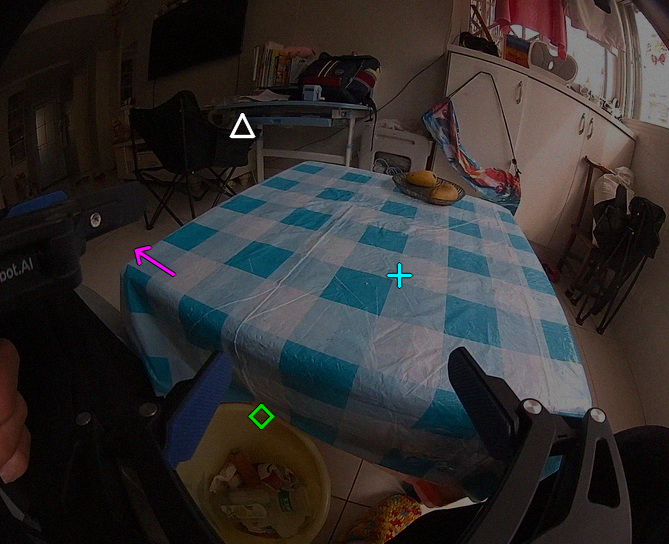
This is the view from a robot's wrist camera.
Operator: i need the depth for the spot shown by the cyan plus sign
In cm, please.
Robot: That's 26.6 centimetres.
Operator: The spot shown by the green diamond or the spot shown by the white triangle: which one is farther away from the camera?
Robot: It's the spot shown by the white triangle.
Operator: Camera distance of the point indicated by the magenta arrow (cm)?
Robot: The point indicated by the magenta arrow sits about 103.0 centimetres away.
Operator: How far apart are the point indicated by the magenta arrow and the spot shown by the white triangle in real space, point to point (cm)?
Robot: Roughly 92.2 centimetres.
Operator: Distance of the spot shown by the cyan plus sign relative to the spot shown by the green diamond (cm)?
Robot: Straight line: 24.0 centimetres.
